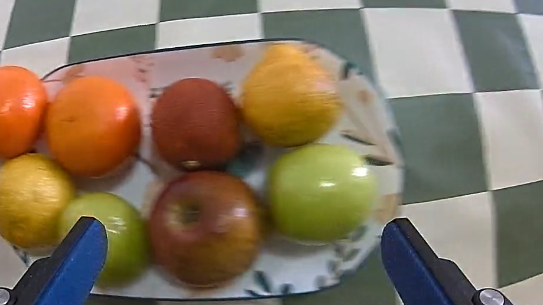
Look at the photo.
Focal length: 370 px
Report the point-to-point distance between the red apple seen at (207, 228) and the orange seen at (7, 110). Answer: About 139 millimeters.
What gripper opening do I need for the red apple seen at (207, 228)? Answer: About 57 millimeters.
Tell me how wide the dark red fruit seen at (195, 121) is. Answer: About 48 millimeters.
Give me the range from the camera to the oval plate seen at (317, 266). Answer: About 195 millimeters.
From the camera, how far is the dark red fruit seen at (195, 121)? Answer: About 188 millimeters.
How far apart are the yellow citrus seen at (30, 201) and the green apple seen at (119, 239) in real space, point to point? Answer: About 58 millimeters.
